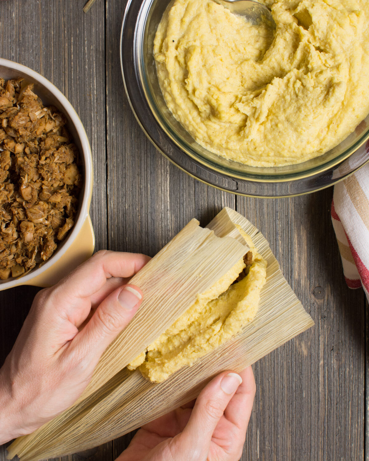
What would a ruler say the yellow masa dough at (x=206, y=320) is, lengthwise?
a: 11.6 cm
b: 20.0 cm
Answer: a
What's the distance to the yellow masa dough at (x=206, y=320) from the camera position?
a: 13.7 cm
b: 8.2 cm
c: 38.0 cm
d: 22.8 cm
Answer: c
